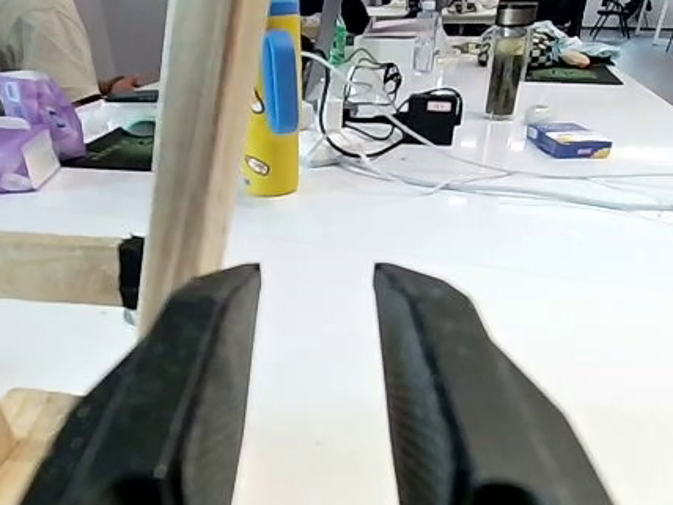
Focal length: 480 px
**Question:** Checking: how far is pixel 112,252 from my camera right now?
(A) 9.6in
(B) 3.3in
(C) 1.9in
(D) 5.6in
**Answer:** (D)

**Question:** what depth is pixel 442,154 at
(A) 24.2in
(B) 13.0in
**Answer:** (A)

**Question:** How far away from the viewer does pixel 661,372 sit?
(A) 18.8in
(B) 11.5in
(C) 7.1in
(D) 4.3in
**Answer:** (B)

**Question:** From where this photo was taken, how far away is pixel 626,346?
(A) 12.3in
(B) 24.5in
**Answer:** (A)

